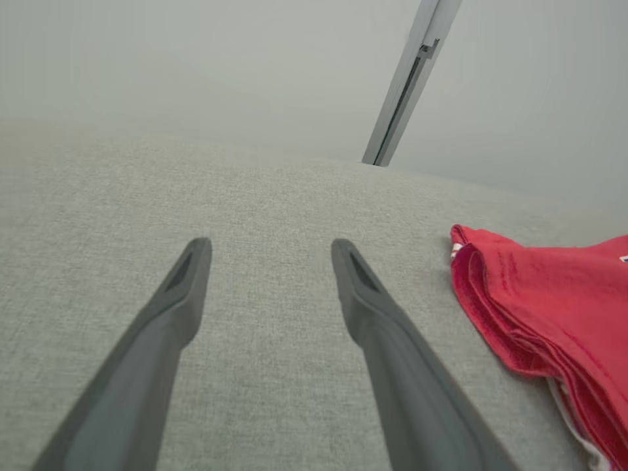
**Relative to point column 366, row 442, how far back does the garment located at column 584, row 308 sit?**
7.9 centimetres behind.

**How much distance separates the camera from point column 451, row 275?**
24.4 centimetres, roughly.

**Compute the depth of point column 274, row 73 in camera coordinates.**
The depth is 60.3 centimetres.

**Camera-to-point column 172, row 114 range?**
Around 63.0 centimetres.

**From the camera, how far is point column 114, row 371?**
Roughly 5.8 centimetres from the viewpoint.

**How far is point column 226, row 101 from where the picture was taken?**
I'd estimate 62.6 centimetres.

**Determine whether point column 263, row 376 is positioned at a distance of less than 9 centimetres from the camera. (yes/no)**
No.

